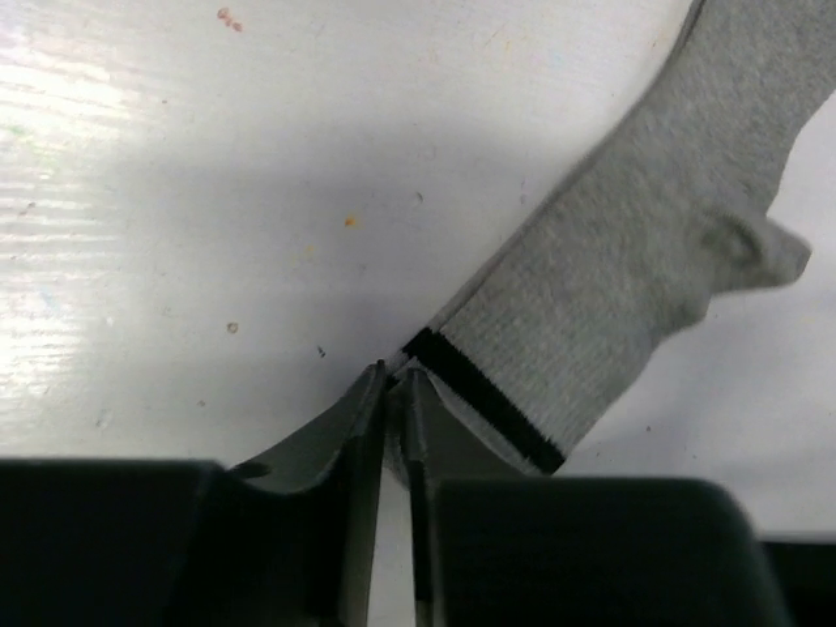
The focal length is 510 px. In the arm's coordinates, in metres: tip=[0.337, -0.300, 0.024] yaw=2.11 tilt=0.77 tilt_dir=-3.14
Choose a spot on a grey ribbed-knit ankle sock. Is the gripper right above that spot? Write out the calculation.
Grey ribbed-knit ankle sock: at (657, 227)
Spot straight below the gripper: (381, 365)
Gap right in the picture ≈ 0.107 m
Gap up in the picture ≈ 0.041 m
Picture right, in the arm's axes = (cos(yaw), sin(yaw)) = (cos(2.11), sin(2.11)) = (-0.513, 0.858)
Picture up, in the arm's axes = (-sin(yaw), cos(yaw)) = (-0.858, -0.513)
Move = gap right × picture right + gap up × picture up = 0.107 × (-0.513, 0.858) + 0.041 × (-0.858, -0.513) = (-0.090, 0.071) m
Goal = tip + move = (0.337, -0.300) + (-0.090, 0.071) = (0.247, -0.229) m
Distance to move = √((-0.090)² + 0.071²) = 0.115 m
Lined up (within 0.02 m)? 0.115 ≥ 0.02, so no
